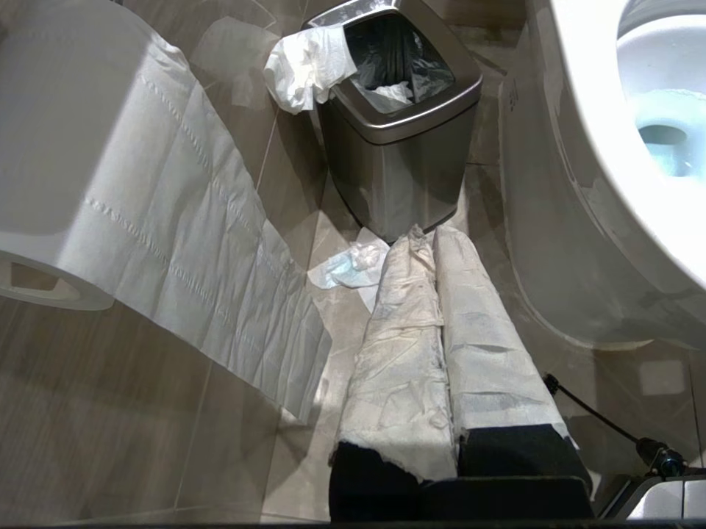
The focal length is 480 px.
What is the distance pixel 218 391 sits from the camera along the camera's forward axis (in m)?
0.51

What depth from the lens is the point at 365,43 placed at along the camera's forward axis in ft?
2.25

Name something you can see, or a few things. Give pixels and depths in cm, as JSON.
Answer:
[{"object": "toilet paper roll", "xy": [23, 170], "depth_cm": 15.9}]

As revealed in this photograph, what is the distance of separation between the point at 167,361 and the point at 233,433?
0.19 m

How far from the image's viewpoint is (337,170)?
2.400 feet

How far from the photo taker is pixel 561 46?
1.427 ft

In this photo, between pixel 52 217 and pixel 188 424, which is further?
pixel 188 424

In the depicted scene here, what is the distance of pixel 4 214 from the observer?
0.15 m

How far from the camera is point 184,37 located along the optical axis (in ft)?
1.32

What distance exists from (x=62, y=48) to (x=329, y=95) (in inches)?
18.20

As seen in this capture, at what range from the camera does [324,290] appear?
817 mm

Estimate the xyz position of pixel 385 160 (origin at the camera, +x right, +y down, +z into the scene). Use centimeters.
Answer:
(4.5, -13.4, 62.1)

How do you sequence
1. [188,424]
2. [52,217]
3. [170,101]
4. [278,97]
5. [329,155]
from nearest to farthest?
1. [52,217]
2. [170,101]
3. [188,424]
4. [278,97]
5. [329,155]

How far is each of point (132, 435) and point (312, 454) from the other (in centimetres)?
39.0

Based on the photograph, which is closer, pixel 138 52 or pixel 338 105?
pixel 138 52

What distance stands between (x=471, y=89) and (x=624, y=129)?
0.762ft

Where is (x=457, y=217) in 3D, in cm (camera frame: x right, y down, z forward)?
(18.9, -8.4, 84.8)

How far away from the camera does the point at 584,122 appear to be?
39.4cm
